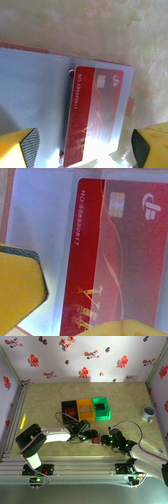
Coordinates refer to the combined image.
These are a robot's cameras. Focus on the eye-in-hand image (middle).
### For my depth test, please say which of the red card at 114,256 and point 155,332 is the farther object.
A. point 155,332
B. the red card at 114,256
B.

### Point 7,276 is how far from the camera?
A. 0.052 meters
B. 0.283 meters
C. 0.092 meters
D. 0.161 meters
C.

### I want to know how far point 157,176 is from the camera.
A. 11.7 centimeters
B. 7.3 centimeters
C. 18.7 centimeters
A.

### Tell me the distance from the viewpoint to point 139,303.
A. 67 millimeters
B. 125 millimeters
B.

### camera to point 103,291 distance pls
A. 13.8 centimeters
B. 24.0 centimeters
A.

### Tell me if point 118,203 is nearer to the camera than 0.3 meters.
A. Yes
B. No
A.

